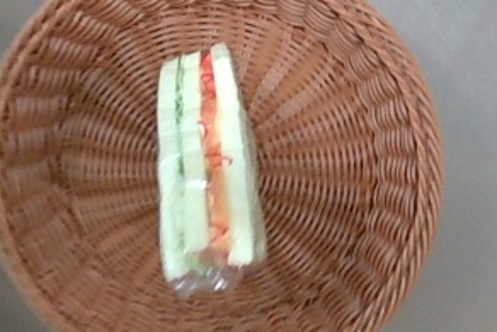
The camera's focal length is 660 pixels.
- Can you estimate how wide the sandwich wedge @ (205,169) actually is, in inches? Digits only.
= 2.2
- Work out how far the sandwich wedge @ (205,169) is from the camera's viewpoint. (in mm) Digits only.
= 372
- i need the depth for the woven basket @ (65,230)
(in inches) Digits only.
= 18.2
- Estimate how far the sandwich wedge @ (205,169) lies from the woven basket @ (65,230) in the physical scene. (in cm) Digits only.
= 14.8
